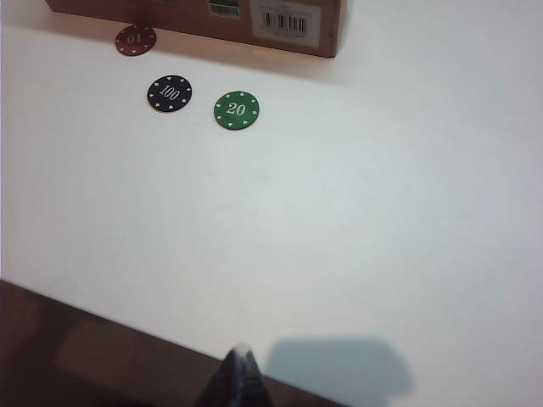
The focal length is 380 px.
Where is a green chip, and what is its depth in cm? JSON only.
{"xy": [236, 110], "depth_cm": 32.5}
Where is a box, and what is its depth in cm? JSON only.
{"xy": [299, 25], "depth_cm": 32.4}
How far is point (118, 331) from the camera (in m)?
0.254
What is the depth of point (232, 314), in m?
0.257
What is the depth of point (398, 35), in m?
0.351
